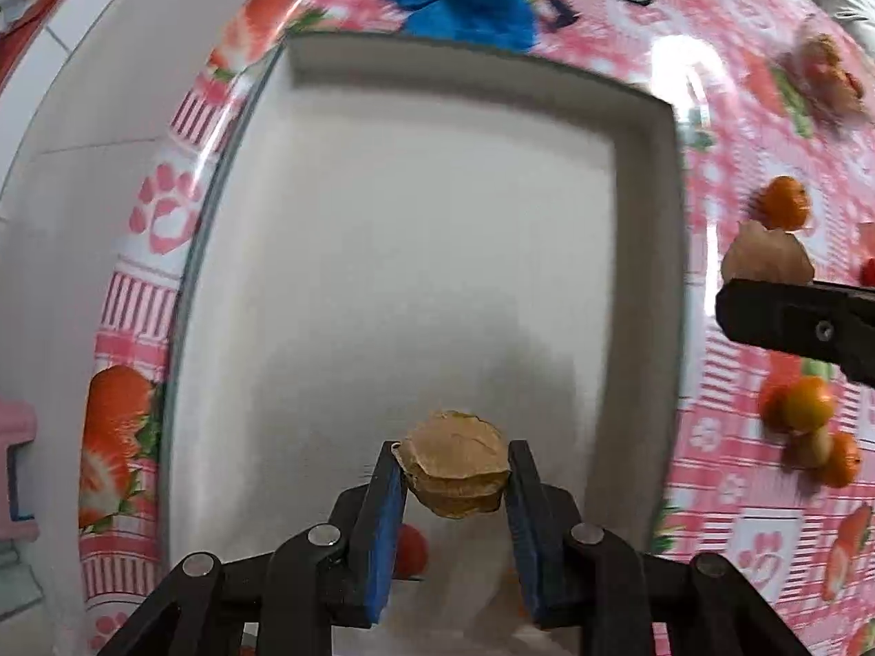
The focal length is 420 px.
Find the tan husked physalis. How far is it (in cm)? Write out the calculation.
Pixel: (454, 464)
Edges: (404, 474), (507, 453)
Apparent size = √((507 − 404)² + (474 − 453)²) = 105 px
True size ≈ 2.8 cm
Depth = focal length × true size ÷ apparent size = 420 × 2.8 ÷ 105 = 11.2 cm
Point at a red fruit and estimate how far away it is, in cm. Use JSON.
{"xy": [409, 551], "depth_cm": 15.7}
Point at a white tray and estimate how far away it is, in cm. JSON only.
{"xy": [409, 168], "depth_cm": 19.1}
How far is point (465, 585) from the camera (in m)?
0.174
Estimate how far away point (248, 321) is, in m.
0.178
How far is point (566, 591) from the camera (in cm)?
6.7
